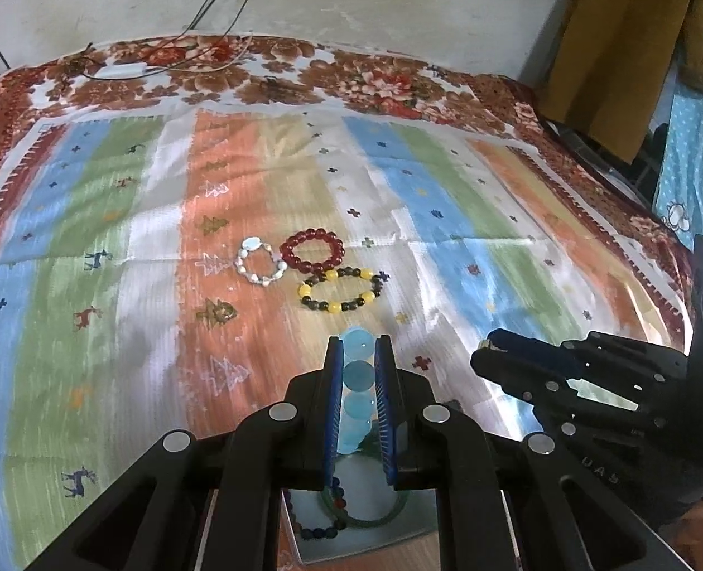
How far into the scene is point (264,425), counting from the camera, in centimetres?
~7.2 cm.

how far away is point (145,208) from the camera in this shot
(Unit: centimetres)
~38.2 cm.

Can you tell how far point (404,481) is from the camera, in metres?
~0.064 m.

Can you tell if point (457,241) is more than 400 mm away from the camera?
Yes.

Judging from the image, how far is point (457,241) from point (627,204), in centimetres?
~80.1 cm.

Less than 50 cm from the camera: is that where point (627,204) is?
No.

